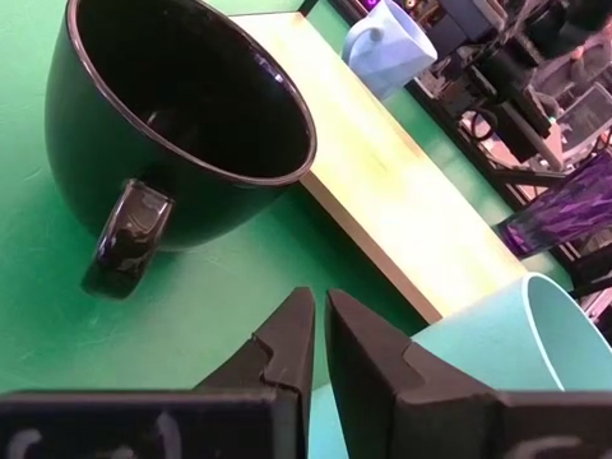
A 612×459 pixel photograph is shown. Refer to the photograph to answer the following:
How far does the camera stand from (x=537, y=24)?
0.588 m

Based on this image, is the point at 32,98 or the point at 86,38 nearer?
the point at 86,38

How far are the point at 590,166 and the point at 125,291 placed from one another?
0.525 metres

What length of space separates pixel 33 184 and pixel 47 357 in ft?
0.267

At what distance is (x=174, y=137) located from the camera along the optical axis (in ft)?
0.726

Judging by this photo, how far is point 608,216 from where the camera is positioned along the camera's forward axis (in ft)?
1.583

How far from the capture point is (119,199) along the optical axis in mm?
133

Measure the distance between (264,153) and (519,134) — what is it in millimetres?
824

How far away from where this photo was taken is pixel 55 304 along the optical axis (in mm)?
163

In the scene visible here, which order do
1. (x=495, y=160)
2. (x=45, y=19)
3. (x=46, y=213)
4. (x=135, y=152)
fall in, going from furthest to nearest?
(x=495, y=160), (x=45, y=19), (x=46, y=213), (x=135, y=152)

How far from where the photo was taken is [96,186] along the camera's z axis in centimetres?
14.2

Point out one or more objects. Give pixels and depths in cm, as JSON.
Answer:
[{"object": "teal cup", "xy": [509, 351], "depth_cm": 13.6}, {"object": "black mug", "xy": [177, 128], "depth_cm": 22.3}]

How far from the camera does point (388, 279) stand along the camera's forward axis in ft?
1.084

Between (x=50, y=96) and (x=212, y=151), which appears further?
(x=212, y=151)

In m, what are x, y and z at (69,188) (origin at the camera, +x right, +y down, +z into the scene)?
(-0.090, -0.016, 0.151)

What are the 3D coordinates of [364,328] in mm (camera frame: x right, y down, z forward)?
(11, 19, 81)

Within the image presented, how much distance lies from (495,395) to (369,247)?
25.5cm

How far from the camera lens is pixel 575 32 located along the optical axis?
570mm
